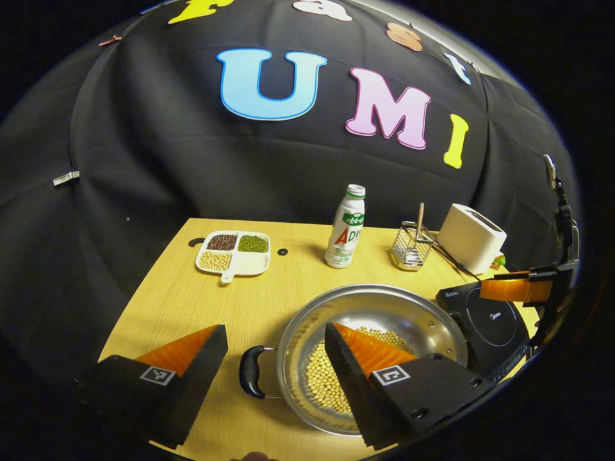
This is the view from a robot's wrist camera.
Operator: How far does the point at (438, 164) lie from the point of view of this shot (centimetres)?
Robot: Close to 73.0 cm.
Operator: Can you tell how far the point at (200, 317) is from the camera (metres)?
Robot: Estimated at 0.273 m.
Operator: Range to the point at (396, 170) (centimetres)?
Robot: About 70.6 cm from the camera.
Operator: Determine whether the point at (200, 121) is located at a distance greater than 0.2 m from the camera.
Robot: Yes
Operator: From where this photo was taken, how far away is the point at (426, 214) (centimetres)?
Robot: Roughly 84.3 cm.
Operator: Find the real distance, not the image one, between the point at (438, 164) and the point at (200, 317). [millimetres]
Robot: Best guess: 1018 mm.
